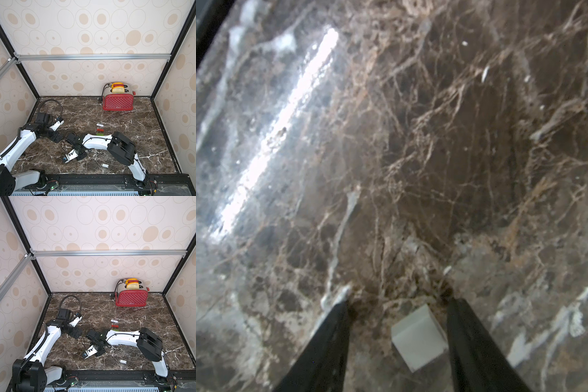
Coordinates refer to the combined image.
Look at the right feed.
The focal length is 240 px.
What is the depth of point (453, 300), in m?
0.093
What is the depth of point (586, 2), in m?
0.091
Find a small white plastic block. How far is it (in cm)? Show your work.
Location: (417, 338)
Edges: (398, 351), (440, 325)
Size in the image = sqrt((440 - 398)^2 + (351 - 325)^2) = 49 px
Actual size ≈ 2.0 cm
Depth = focal length * actual size / size in the image = 240 * 2.0 / 49 = 9.8 cm
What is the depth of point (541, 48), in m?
0.091
